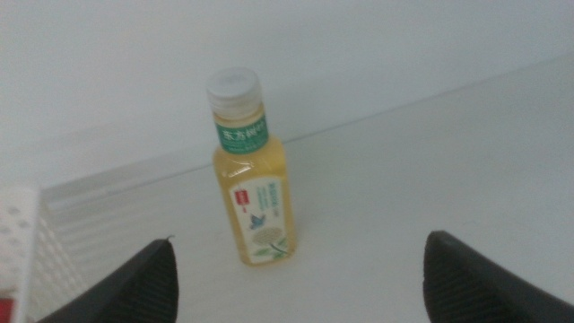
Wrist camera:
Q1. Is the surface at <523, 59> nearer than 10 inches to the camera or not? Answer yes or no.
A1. no

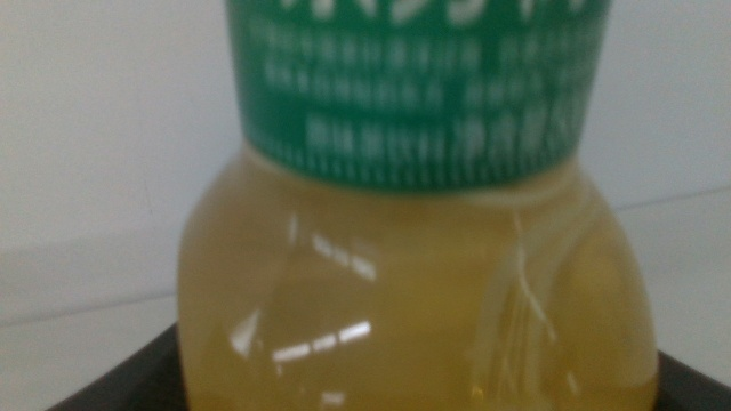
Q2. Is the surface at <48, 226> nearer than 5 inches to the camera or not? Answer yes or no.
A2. no

